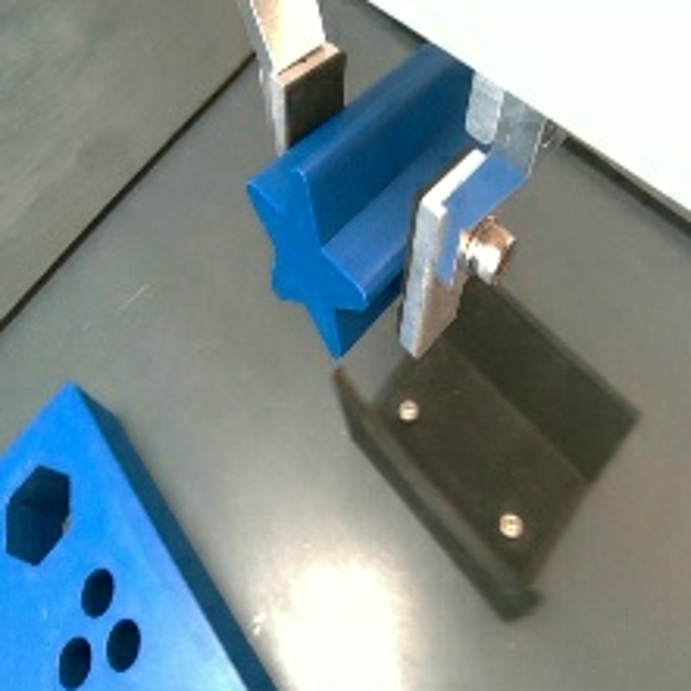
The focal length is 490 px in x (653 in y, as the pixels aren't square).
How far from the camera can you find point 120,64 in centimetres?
38.4

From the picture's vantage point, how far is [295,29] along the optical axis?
130 millimetres

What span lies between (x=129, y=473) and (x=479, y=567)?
0.20m

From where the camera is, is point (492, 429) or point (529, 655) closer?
point (529, 655)

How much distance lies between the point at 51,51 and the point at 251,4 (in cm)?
32.9

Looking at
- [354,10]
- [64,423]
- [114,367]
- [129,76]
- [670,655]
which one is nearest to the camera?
[670,655]

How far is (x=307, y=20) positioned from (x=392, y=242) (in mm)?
51

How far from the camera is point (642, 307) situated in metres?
0.31

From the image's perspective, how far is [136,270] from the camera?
1.241 ft

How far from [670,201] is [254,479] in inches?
11.95

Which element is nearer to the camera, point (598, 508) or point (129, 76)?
point (598, 508)

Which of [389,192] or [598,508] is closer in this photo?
[389,192]

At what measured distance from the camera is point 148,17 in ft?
1.27

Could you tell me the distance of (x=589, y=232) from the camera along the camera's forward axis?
337mm

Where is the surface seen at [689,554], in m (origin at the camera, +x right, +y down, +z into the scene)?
(0.185, 0.085, 0.265)

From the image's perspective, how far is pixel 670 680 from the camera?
247mm

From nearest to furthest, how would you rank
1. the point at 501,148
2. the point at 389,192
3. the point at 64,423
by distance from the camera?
the point at 501,148
the point at 389,192
the point at 64,423

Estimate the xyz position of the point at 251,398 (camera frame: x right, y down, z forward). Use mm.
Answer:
(-64, 27, 330)

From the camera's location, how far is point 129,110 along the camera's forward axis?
392 millimetres

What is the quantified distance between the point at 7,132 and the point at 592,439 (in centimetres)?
42.7

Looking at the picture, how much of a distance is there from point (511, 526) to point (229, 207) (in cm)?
26.7

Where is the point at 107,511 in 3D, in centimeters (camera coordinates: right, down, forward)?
(-13.1, 6.9, 26.4)

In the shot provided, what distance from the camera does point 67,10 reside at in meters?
0.36
